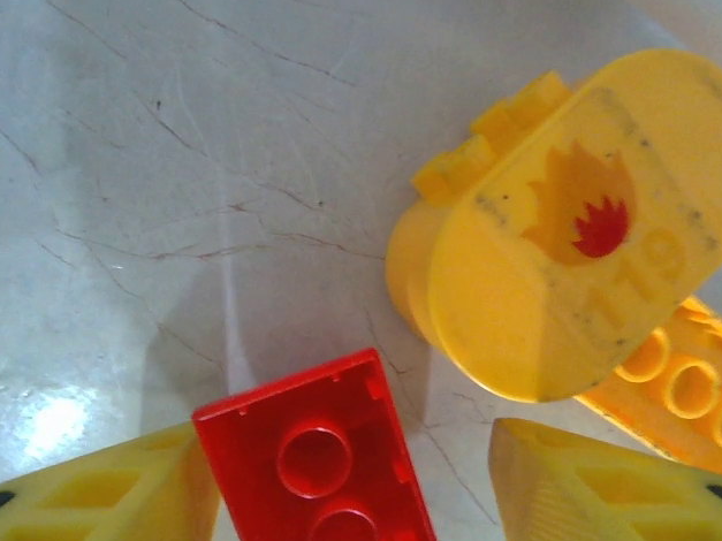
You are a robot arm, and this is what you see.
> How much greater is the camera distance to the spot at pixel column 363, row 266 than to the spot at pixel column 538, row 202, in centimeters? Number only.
2.8
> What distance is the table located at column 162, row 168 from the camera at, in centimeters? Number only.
8.9
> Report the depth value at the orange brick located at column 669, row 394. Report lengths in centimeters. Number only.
9.7
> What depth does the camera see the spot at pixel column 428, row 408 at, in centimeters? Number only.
10.2
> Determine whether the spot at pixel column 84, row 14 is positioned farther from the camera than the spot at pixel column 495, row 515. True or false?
false
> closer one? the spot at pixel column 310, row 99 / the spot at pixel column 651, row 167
spot at pixel column 651, row 167
